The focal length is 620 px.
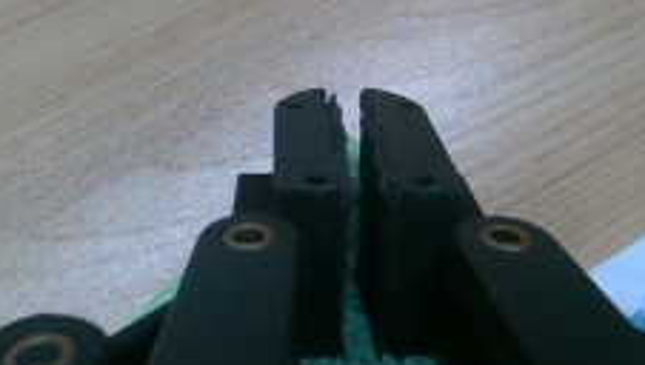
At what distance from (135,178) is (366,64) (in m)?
0.051

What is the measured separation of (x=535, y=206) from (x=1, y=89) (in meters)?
0.104

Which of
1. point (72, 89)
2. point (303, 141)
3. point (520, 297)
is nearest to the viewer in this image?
point (520, 297)

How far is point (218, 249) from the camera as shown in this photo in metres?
0.072

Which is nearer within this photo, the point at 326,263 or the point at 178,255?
the point at 326,263

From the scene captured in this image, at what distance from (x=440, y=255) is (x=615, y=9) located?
0.094 meters

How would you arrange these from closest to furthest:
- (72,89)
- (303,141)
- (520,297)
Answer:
(520,297) < (303,141) < (72,89)

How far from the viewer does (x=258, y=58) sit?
4.83 inches

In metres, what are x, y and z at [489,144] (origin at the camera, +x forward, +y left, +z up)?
(0.125, -0.033, 0.008)

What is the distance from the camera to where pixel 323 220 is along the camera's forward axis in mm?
81

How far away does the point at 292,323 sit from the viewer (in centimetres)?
6.3

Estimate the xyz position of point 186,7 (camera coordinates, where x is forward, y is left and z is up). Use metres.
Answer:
(0.124, 0.028, 0.036)

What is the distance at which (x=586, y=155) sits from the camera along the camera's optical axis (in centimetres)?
12.7

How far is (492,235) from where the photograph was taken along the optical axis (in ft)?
0.246

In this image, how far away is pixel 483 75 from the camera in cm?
13.0

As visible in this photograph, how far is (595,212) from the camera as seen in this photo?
0.405 ft

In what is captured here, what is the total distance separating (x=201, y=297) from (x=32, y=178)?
0.060 metres

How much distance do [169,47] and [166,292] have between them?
0.158 feet

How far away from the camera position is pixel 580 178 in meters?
0.125

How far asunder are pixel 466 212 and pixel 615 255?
0.057 metres

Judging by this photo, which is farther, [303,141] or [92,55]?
[92,55]

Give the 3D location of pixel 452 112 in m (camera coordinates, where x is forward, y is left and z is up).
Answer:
(0.126, -0.026, 0.014)

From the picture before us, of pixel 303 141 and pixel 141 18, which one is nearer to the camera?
pixel 303 141
